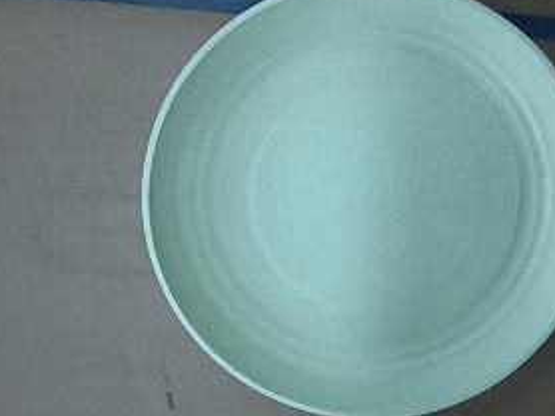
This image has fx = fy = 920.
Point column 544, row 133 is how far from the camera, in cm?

Around 40.3 cm.

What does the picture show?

A round, pale green dish sits on a grey surface, with a strip of blue along the top edge.

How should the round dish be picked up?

Grip it by its raised rim and keep it level as you lift.

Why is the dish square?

It isn't; it's round.

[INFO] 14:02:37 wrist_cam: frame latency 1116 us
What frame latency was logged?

1116 us

